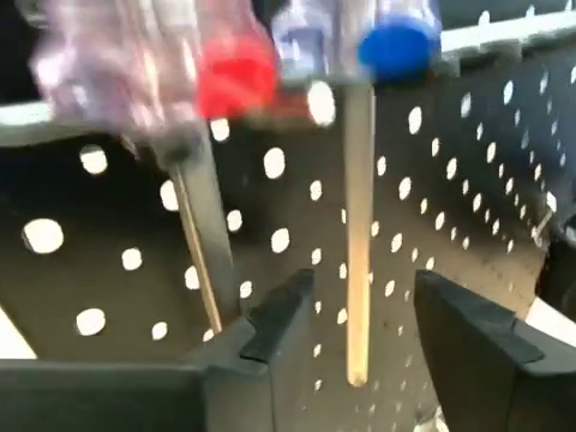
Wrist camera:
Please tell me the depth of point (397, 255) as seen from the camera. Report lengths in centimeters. Depth: 17.8 cm.
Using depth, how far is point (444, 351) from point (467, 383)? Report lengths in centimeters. Just about 1.1 cm.
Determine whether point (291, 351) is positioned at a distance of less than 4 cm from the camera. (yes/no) no
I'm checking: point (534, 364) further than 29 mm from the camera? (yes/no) yes
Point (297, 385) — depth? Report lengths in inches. It's about 3.1 in away.
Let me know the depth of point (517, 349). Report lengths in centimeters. It's roughly 5.8 cm from the lens.
